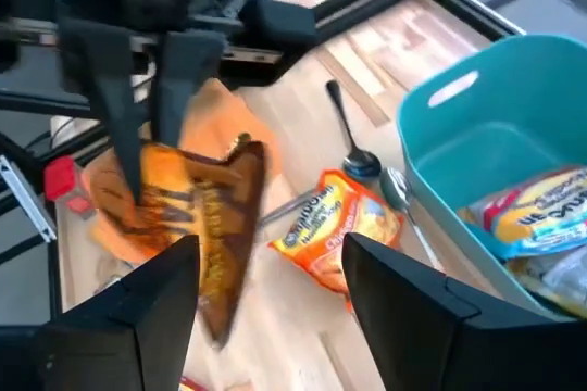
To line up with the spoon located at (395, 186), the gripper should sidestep right.
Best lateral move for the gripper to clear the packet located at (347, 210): left.
